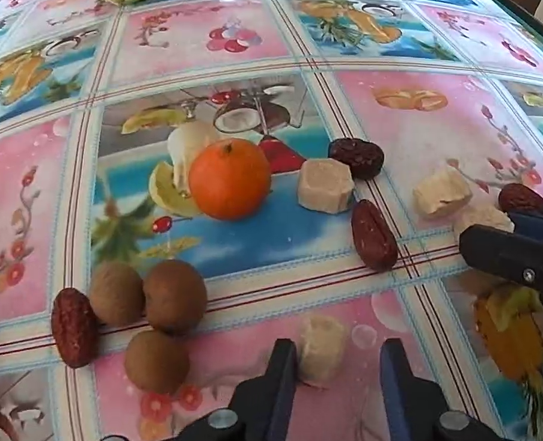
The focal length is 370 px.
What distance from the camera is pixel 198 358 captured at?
124 millimetres

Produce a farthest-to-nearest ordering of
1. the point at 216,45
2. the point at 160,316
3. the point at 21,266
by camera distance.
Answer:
the point at 216,45 → the point at 21,266 → the point at 160,316

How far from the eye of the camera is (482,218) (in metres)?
0.147

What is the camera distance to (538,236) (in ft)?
0.427

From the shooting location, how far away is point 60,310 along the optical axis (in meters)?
0.117

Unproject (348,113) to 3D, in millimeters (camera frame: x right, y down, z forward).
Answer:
(42, -61, 202)

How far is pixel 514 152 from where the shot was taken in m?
0.196

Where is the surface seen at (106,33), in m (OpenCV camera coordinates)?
(-0.147, -0.161, 0.266)

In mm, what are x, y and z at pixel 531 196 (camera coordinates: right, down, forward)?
(131, -16, 154)

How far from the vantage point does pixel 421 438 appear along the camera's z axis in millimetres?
65

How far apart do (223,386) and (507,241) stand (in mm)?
117

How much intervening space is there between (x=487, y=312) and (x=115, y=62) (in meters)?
0.277

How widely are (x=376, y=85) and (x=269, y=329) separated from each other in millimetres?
169

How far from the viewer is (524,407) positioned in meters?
0.108

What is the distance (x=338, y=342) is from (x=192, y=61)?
20.3 cm

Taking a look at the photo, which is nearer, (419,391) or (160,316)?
(419,391)

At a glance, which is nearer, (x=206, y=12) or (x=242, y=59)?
(x=242, y=59)

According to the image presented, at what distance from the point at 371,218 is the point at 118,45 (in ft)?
0.781

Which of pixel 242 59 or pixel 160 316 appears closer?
pixel 160 316

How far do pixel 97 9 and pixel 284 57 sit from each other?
0.754 feet

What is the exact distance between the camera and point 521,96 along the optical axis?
0.239 metres

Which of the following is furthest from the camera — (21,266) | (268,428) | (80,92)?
(80,92)

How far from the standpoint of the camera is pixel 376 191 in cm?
17.0
